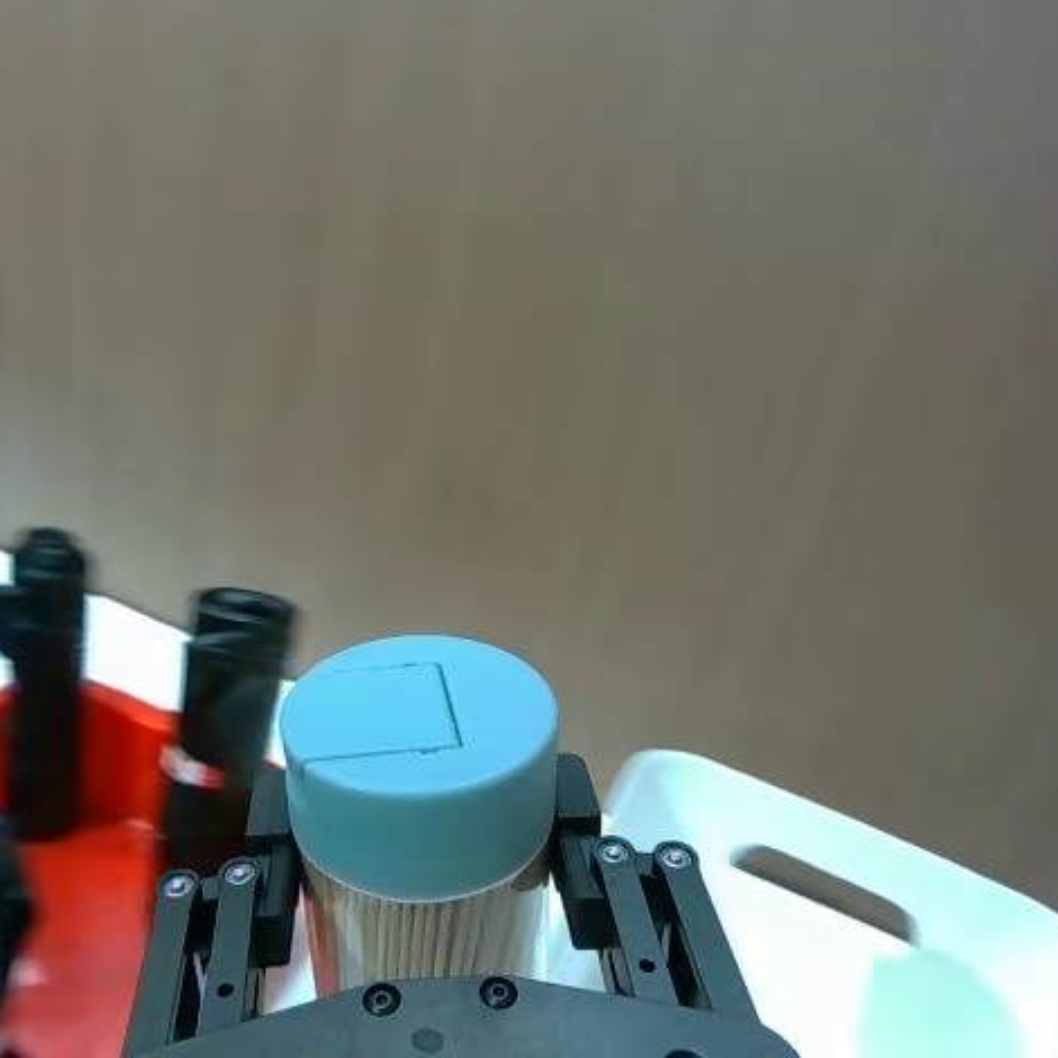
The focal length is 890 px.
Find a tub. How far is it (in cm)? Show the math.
Location: (426, 755)
Opposite edges: (294, 821), (554, 797)
Size in pixels = √((554 - 294)² + (821 - 797)²) = 261 px
Physical size ≈ 4.0 cm
Depth = focal length × physical size / size in pixels = 890 × 4.0 / 261 = 13.6 cm
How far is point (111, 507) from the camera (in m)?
0.639
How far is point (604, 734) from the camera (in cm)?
52.9
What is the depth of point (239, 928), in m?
0.129
